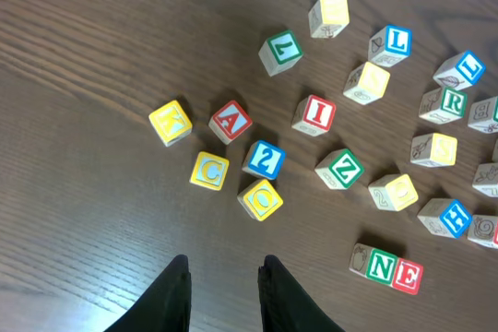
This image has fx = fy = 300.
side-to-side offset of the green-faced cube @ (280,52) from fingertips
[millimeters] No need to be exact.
For the green-faced cube @ (280,52): 58 mm right.
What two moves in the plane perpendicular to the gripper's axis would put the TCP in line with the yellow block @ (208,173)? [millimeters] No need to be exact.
The gripper should go 12 mm left and 55 mm down.
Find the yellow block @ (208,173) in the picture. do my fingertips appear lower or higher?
In the picture, the fingertips appear lower than the yellow block @ (208,173).
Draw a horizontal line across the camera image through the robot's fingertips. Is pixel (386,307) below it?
Yes.
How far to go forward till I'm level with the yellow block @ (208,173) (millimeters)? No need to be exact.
Around 174 mm to go.
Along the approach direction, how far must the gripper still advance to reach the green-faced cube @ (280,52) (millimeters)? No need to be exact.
Around 246 mm forward.
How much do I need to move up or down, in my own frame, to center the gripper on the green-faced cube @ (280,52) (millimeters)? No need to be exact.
It's 43 mm up.
